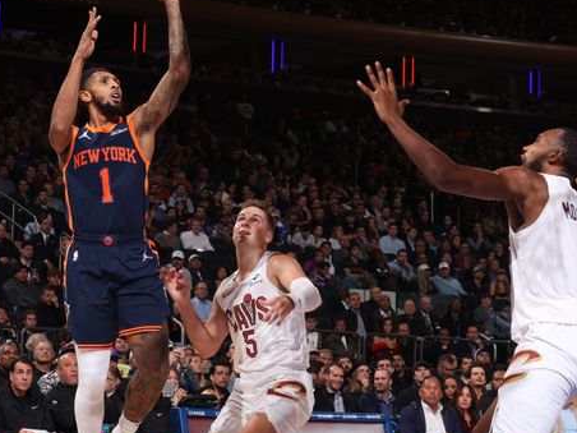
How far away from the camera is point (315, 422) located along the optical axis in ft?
37.8

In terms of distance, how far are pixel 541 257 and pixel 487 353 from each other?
35.8 ft

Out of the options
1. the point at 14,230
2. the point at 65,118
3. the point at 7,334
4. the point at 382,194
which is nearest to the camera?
the point at 65,118

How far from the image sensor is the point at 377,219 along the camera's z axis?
73.4 ft

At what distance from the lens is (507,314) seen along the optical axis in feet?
62.7

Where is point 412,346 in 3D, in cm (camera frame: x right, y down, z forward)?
(173, 181, 1668)

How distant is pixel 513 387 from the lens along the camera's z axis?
496cm

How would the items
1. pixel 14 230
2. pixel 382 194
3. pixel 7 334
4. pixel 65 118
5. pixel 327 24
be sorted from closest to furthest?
pixel 65 118, pixel 7 334, pixel 14 230, pixel 382 194, pixel 327 24

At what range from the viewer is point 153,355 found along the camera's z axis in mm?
6732

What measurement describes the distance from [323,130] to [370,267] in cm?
762

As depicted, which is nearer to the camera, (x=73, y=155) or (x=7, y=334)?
(x=73, y=155)

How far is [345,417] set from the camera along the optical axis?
11729 millimetres

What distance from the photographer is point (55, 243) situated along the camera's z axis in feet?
56.2

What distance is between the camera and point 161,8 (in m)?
26.0

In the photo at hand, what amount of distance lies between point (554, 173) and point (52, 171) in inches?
602

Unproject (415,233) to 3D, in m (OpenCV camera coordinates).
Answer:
(2.30, 0.30, 21.79)

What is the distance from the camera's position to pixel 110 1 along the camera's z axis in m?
25.6

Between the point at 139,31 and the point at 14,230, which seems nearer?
the point at 14,230

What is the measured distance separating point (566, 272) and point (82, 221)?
294 centimetres

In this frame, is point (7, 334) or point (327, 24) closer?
point (7, 334)

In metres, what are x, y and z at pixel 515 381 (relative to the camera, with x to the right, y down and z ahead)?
(0.94, 0.68, 4.99)

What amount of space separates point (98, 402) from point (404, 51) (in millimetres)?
23360

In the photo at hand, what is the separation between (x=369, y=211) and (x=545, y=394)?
18.0m
